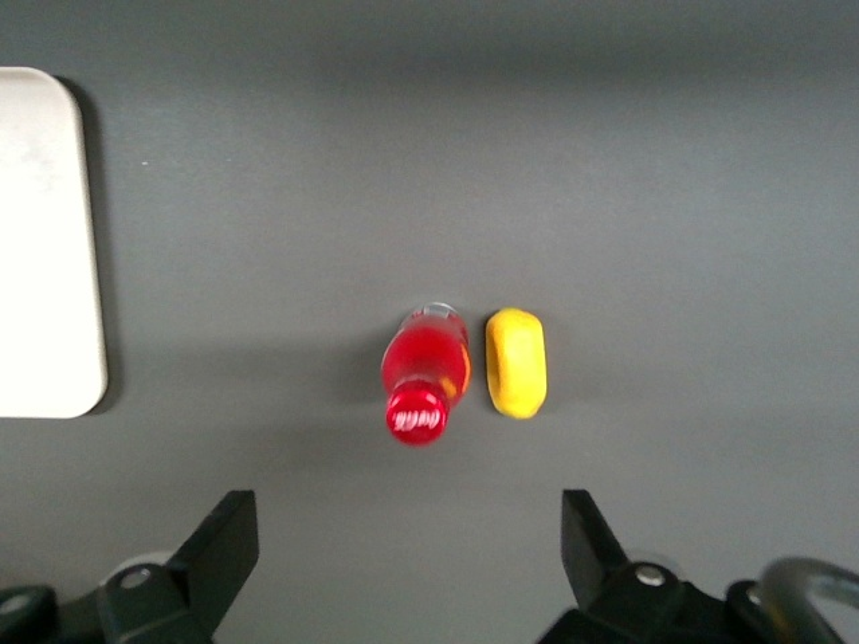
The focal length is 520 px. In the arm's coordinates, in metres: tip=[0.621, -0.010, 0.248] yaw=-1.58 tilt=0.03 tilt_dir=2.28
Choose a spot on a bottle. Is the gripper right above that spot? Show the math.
Bottle: pixel (427, 361)
Going straight down, the gripper lands at: (417, 422)
Gap right in the image: about 0.003 m
Gap up in the image: about 0.017 m
Image right, in the arm's axes = (cos(yaw), sin(yaw)) = (cos(-1.58), sin(-1.58)) = (-0.009, -1.000)
Image up, in the arm's axes = (-sin(yaw), cos(yaw)) = (1.000, -0.009)
Move = gap right * image right + gap up * image up = 0.003 * (-0.009, -1.000) + 0.017 * (1.000, -0.009) = (0.017, -0.003) m
Goal = tip + move = (0.621, -0.010) + (0.017, -0.003) = (0.638, -0.013) m
Distance to move = sqrt(0.017^2 + (-0.003)^2) = 0.017 m
Lined up (within 0.02 m)? 0.017 < 0.02, so yes
